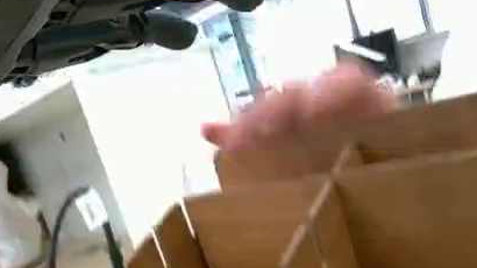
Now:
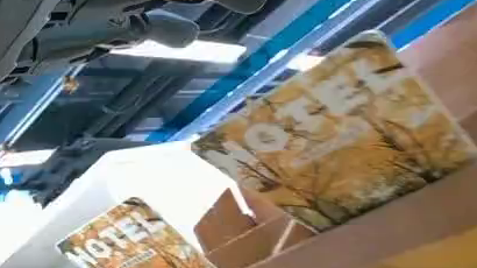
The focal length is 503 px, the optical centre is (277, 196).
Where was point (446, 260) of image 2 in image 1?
out of view
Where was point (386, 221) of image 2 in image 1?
out of view
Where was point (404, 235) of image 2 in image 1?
out of view
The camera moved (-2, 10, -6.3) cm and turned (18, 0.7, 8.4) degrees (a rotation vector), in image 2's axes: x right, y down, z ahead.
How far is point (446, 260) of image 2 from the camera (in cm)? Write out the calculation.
Same point in image 1: out of view, so can't triangulate
Estimated depth ≈ 12.5 cm
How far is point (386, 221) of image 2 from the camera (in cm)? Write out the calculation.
Same point in image 1: out of view, so can't triangulate
Estimated depth ≈ 13.2 cm
